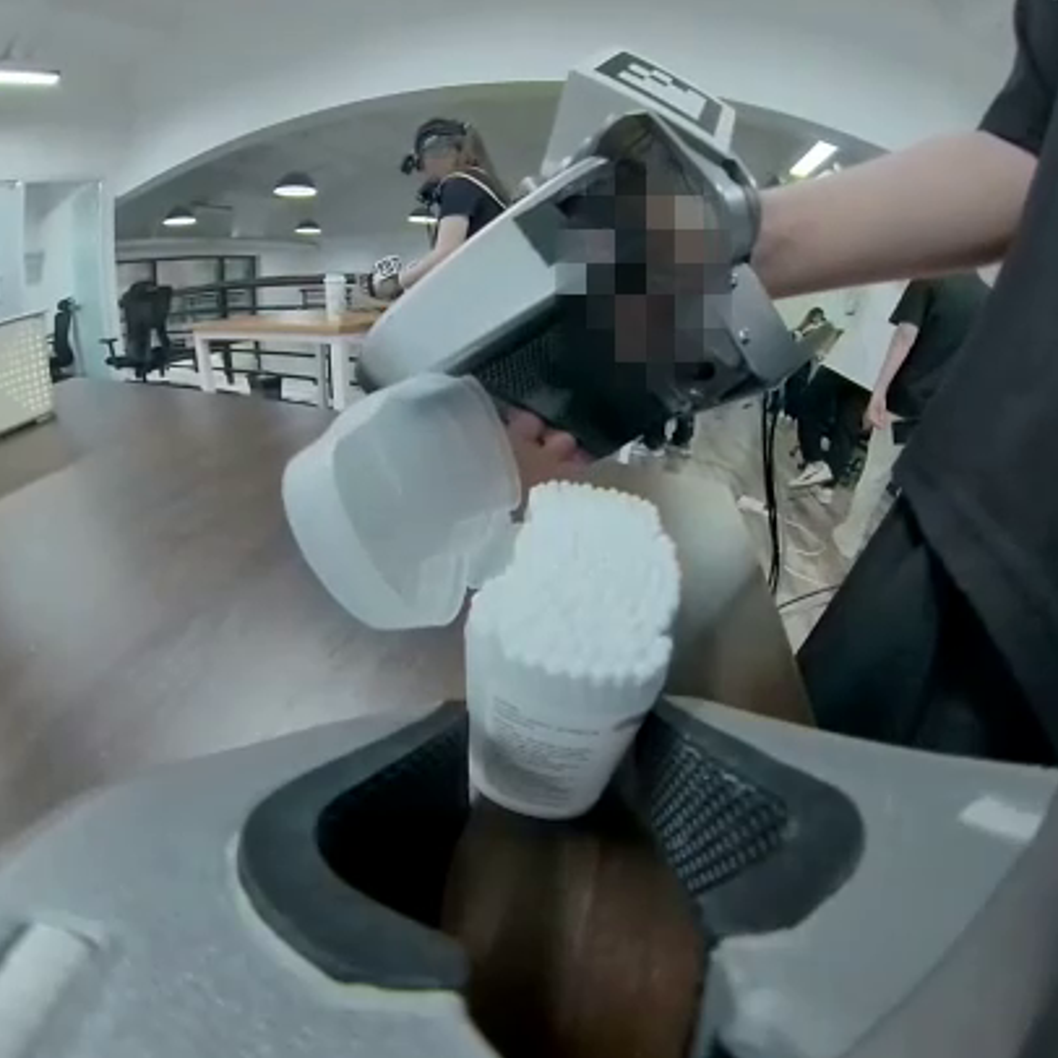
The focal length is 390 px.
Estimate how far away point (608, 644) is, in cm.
8.2
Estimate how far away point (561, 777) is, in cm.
9.6
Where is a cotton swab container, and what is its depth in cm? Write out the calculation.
Location: (571, 644)
Edge pixels: (464, 630), (665, 673)
Size in pixels = √((665 − 464)² + (673 − 630)²) = 206 px
Physical size ≈ 4.6 cm
Distance = focal length × physical size / size in pixels = 390 × 4.6 / 206 = 8.7 cm
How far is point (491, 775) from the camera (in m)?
0.103
